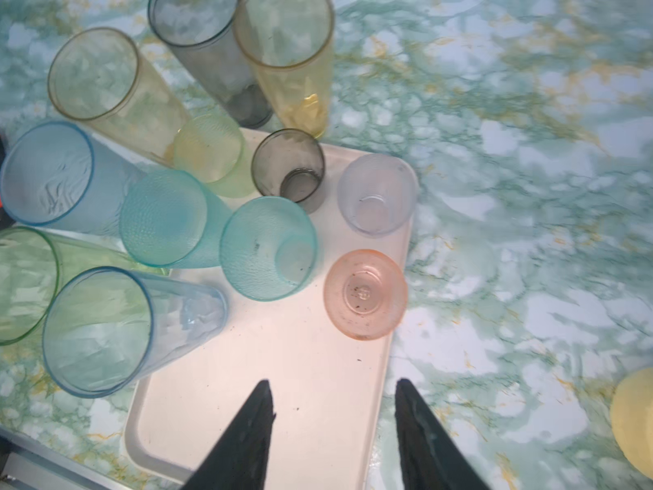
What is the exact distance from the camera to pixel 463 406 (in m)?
0.291

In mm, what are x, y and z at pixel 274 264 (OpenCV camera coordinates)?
(-40, 14, 218)

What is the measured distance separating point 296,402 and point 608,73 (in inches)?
20.69

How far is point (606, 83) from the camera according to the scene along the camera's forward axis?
0.322 metres

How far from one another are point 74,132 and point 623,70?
59.2cm

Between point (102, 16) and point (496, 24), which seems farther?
point (102, 16)

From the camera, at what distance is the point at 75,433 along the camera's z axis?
332 mm

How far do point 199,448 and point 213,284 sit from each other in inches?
6.60

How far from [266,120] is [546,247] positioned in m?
0.365

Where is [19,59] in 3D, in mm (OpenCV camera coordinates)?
(-471, -267, 426)

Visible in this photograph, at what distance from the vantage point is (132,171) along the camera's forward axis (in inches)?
10.22

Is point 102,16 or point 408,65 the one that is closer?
point 408,65

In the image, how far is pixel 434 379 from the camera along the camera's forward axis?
29.8 cm

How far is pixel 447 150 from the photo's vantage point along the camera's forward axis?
33.2 centimetres

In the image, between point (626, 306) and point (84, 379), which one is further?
point (626, 306)

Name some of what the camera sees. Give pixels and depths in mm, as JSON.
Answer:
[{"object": "cream-pink tray", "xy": [279, 382], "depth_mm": 313}]

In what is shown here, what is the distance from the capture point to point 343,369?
1.007 ft

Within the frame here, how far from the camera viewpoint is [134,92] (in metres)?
0.228
